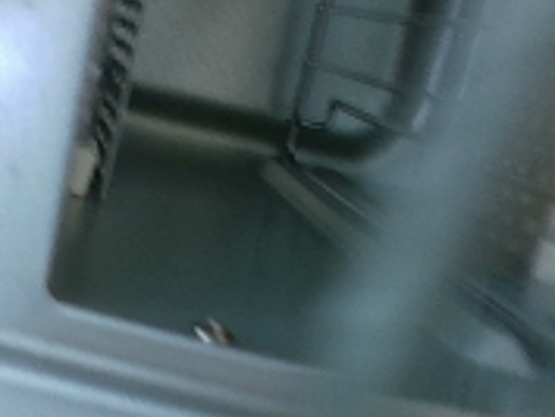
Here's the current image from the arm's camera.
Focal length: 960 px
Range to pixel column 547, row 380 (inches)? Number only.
6.4
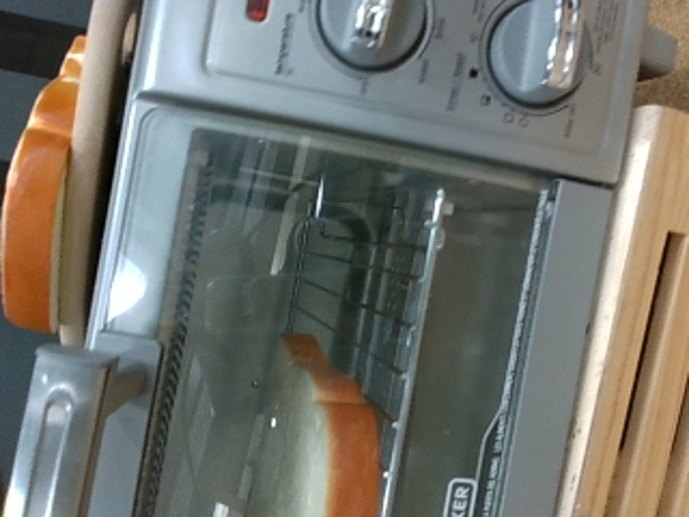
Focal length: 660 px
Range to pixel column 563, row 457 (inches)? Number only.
9.9
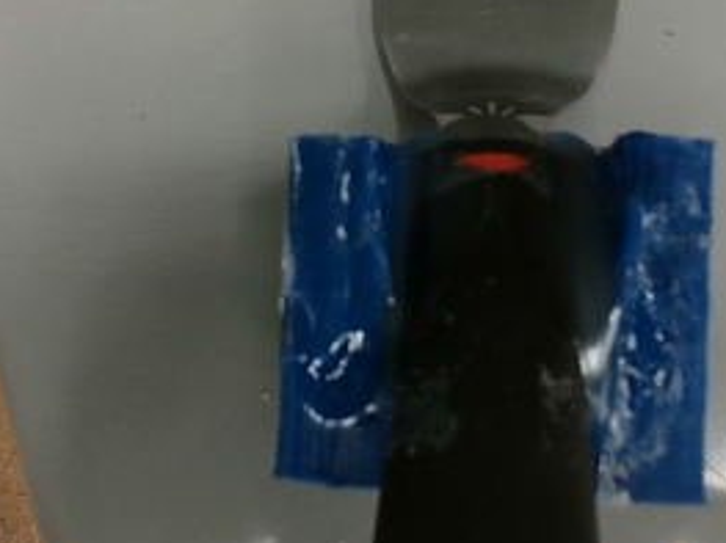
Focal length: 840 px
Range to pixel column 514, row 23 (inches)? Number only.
5.7
